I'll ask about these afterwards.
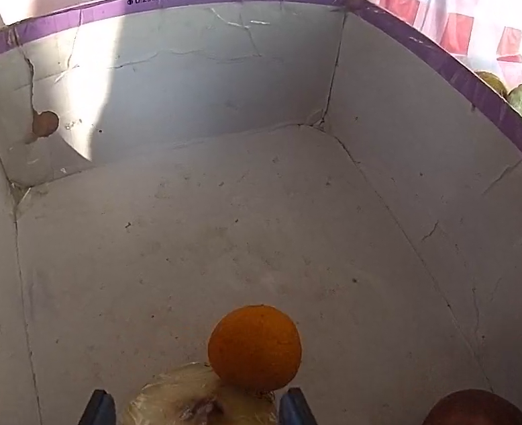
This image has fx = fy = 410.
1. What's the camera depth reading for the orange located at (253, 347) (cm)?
About 14.3 centimeters.
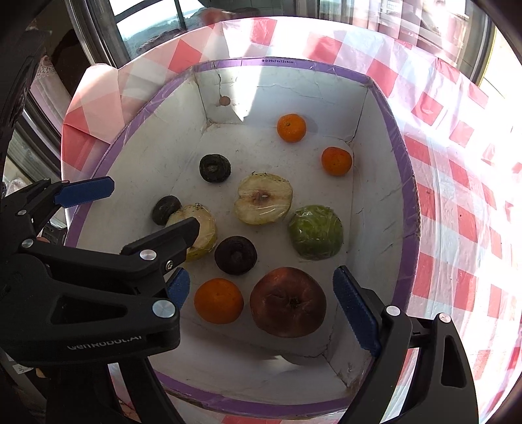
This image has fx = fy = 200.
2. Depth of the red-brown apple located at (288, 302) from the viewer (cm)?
About 14.1 centimeters.
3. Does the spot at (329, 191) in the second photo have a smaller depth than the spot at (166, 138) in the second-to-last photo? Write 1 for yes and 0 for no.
1
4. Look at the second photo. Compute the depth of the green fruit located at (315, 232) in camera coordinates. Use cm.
About 18.7 centimeters.
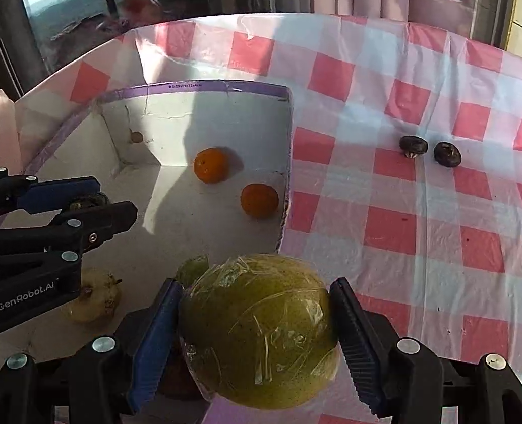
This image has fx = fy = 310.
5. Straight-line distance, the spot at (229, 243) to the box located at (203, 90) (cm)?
About 16.7 centimeters.
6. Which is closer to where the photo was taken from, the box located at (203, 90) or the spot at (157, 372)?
The spot at (157, 372).
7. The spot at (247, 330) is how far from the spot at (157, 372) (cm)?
About 3.1 centimeters.
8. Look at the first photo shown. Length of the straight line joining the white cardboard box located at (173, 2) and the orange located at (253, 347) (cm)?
About 19.7 centimeters.
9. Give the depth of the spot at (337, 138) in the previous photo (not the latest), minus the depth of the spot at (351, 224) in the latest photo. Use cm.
-4.6 centimeters.
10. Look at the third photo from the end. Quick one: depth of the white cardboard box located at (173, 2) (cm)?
About 22.1 centimeters.
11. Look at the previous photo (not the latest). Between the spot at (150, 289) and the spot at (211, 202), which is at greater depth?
The spot at (211, 202).
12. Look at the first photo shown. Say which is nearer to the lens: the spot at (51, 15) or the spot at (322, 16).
The spot at (51, 15).
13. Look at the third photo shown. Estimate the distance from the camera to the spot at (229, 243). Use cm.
About 31.3 centimeters.
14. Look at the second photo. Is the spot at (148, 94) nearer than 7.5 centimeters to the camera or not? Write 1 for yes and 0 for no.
0
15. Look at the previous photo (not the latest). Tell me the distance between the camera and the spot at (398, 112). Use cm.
About 27.0 centimeters.
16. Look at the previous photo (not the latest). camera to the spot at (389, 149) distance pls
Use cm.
About 14.0 centimeters.
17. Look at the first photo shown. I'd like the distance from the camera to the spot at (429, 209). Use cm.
About 24.4 centimeters.
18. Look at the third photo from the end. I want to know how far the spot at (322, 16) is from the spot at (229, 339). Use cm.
About 21.5 centimeters.
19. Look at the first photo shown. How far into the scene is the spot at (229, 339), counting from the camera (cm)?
About 14.6 centimeters.
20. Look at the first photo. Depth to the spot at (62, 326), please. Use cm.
About 19.4 centimeters.
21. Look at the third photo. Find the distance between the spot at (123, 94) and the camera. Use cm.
About 32.6 centimeters.
